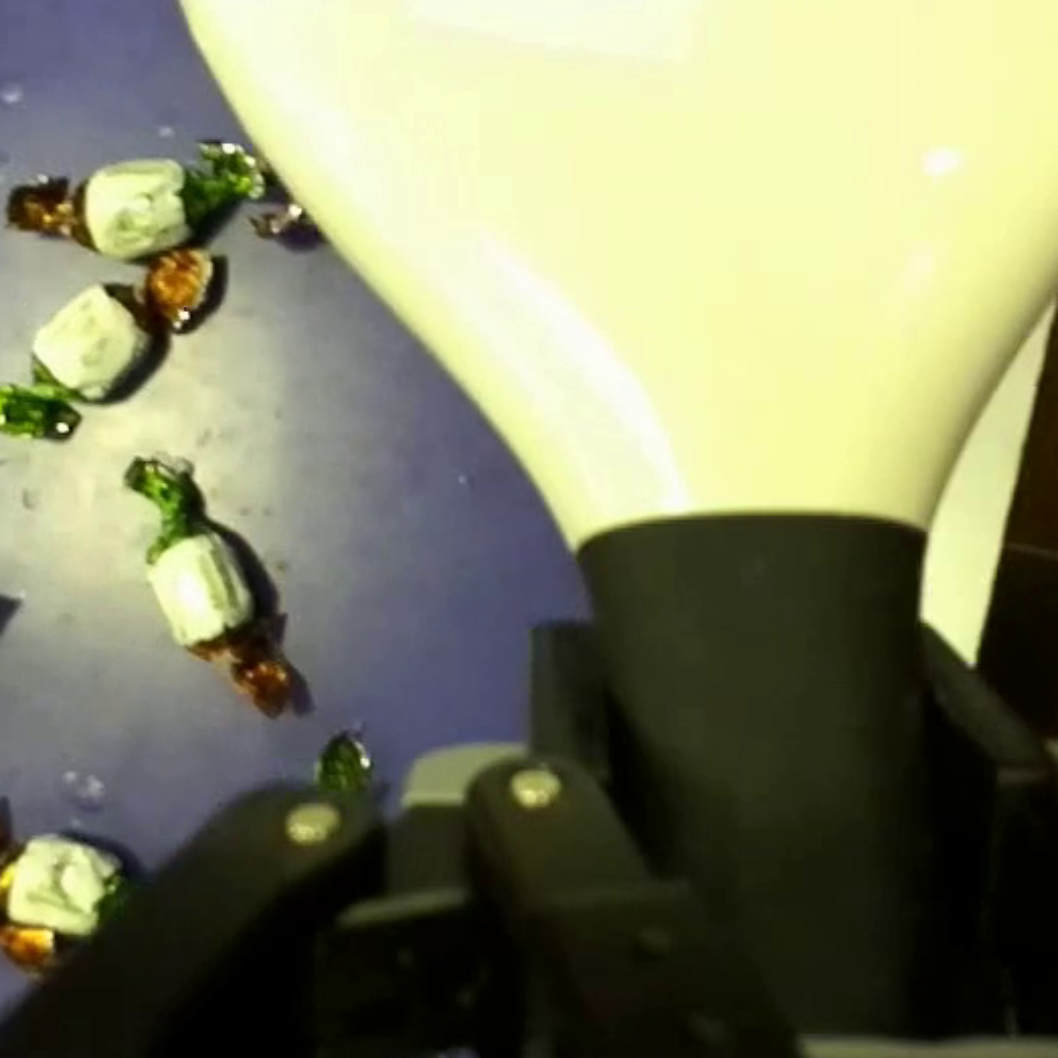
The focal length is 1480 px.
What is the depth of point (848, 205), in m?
0.140
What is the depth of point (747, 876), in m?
0.136
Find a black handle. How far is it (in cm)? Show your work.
Location: (759, 769)
Edge pixels: (647, 791), (929, 765)
Apparent span = √((929 − 647)² + (791 − 765)²) = 283 px
Actual span ≈ 2.7 cm
Distance = focal length × actual span / apparent span = 1480 × 2.7 / 283 = 14.1 cm
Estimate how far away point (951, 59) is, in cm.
13.8
